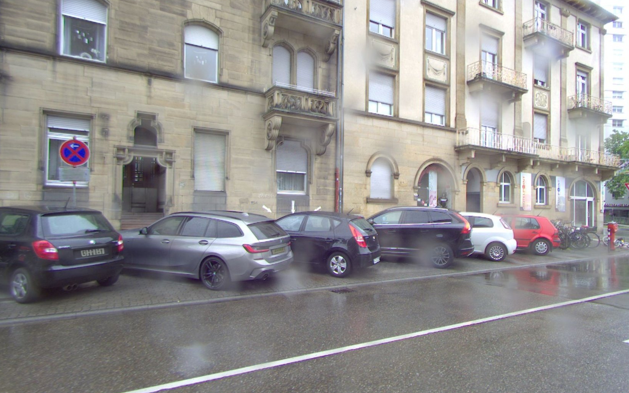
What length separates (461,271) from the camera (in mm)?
10145

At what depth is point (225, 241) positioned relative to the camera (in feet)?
24.1

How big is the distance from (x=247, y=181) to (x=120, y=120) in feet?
14.7

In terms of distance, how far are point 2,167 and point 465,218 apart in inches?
511

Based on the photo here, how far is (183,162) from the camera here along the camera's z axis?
42.9 ft

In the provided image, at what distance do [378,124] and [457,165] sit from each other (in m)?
5.51

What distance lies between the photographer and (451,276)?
33.3 ft

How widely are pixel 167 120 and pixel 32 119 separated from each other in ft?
11.9

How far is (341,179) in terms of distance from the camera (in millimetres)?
16173

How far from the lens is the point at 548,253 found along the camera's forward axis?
13.3 m

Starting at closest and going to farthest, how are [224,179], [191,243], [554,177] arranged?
[191,243], [224,179], [554,177]

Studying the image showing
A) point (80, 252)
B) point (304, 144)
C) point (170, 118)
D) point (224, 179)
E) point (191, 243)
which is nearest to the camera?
point (80, 252)

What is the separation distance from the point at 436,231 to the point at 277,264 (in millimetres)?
4986

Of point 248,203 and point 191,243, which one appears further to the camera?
point 248,203

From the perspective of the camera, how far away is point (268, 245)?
25.3 feet

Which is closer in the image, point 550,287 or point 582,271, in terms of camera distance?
point 550,287

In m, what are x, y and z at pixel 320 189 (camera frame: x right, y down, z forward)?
(0.25, -0.28, 15.61)

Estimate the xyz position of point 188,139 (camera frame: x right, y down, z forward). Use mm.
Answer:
(-4338, -1899, 13202)

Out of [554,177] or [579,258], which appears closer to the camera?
[579,258]

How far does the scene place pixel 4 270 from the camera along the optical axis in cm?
639

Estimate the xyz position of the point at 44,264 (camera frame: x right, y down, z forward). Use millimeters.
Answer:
(-4326, 1047, 6181)

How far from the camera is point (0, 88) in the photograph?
1079 cm

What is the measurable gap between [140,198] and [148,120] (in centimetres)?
365
